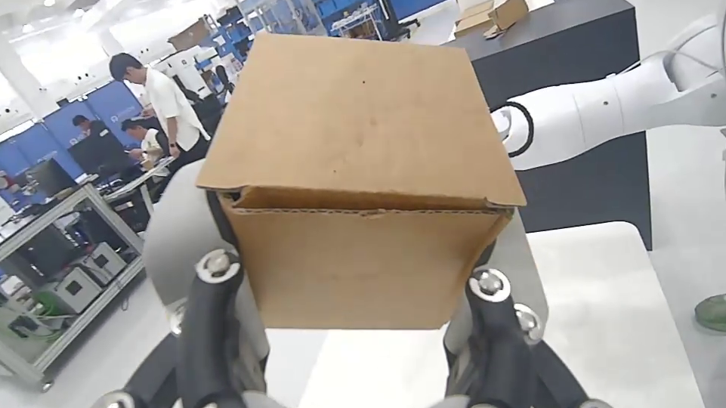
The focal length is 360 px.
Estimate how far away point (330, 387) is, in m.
0.657
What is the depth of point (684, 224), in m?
1.335
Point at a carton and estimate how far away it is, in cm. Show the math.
Pixel: (357, 166)
Opposite edges: (198, 177), (522, 193)
Apparent size = sqrt((522 - 198)**2 + (193 - 177)**2) = 324 px
Physical size ~ 8.5 cm
Depth = focal length * physical size / apparent size = 360 * 8.5 / 324 = 9.4 cm
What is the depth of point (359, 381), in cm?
64.4
